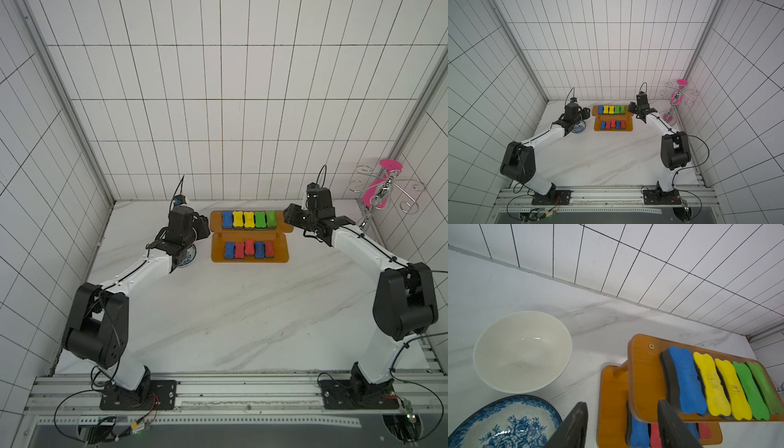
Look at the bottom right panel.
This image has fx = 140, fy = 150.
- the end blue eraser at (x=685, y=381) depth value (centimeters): 15.5
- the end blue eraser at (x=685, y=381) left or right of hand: right
